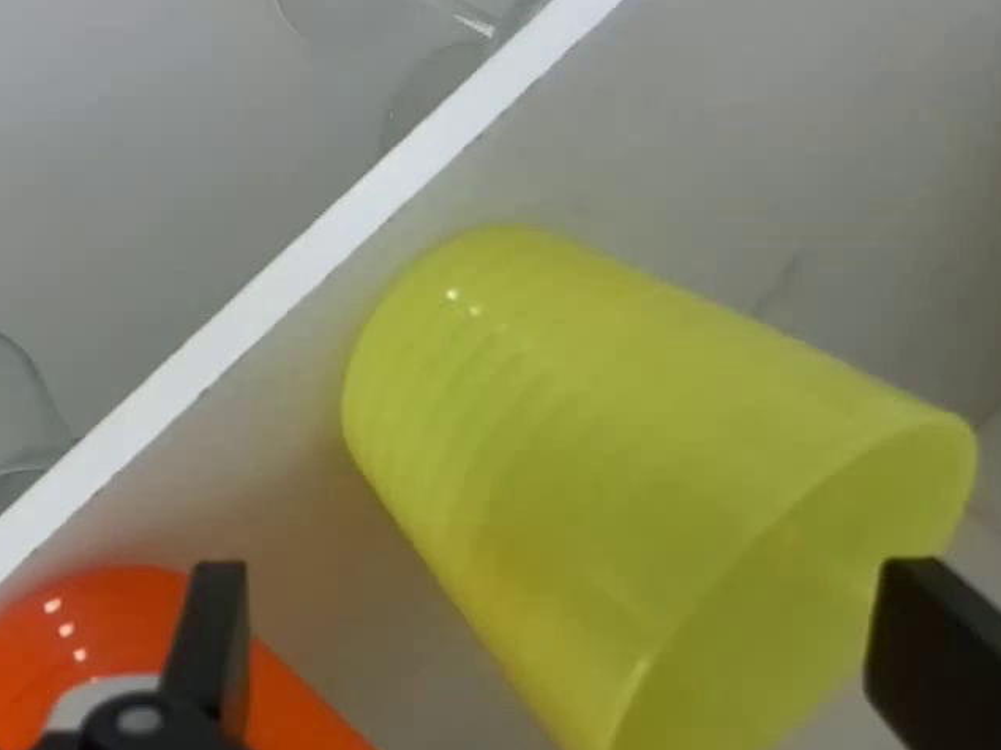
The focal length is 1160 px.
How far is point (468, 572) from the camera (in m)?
0.195
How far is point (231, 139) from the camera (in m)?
0.472
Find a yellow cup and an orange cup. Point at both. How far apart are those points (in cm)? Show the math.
Yellow cup: pixel (575, 433), depth: about 17.9 cm
Orange cup: pixel (40, 638), depth: about 19.5 cm
Offset in the image plane: about 9.3 cm
Depth offset = 19.5 - 17.9 = 1.6 cm
Distance = sqrt(offset in the image plane^2 + depth offset^2) = sqrt(9.3^2 + 1.6^2) = 9.4 cm
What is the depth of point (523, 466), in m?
0.183
